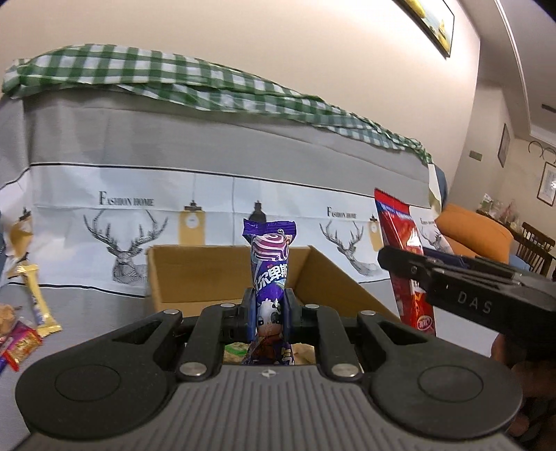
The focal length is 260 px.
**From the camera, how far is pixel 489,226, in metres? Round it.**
I'd say 0.98 metres.

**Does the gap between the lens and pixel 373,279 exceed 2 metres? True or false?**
false

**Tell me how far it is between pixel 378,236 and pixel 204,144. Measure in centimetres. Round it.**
65 centimetres or so.

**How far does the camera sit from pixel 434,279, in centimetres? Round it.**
Depth: 12 centimetres.

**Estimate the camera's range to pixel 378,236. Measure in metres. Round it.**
0.86 metres or so.

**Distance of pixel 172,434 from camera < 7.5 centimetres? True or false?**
true

